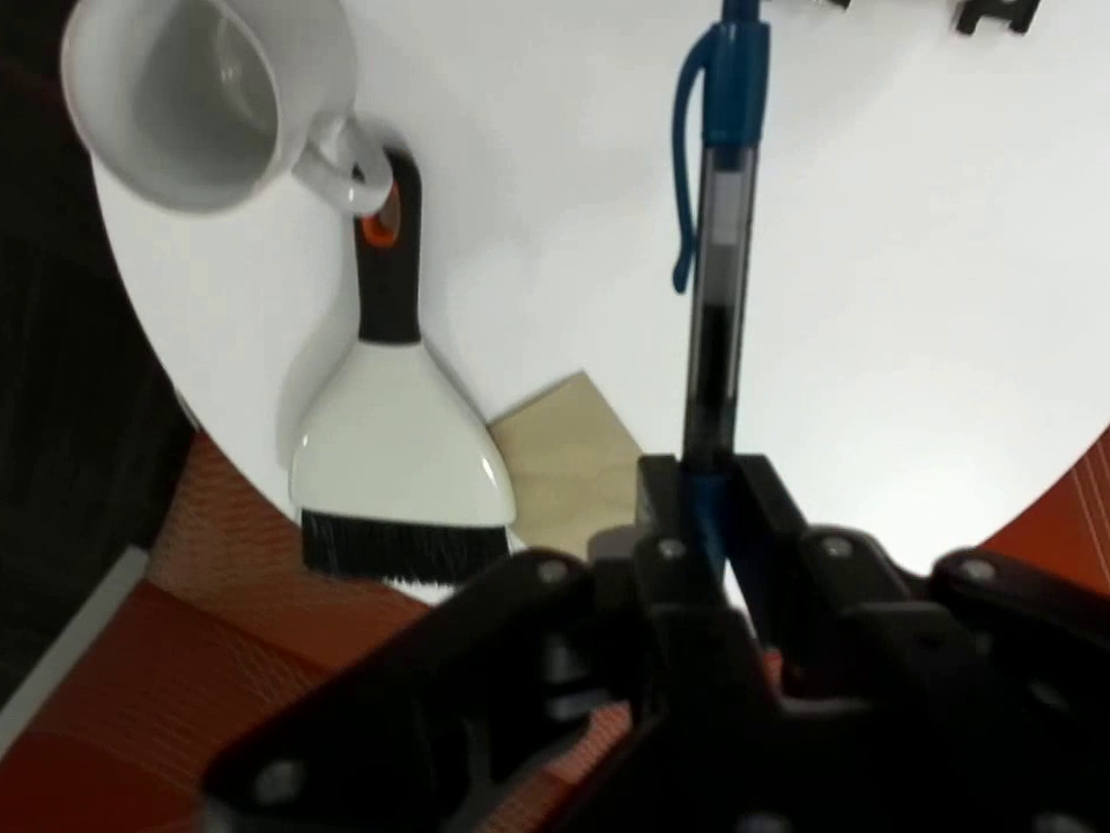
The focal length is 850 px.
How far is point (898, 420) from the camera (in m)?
0.511
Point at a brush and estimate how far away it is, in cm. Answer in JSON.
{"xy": [399, 481], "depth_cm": 54.2}
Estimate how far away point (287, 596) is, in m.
0.903
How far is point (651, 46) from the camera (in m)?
0.416
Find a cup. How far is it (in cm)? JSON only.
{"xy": [209, 82], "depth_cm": 43.4}
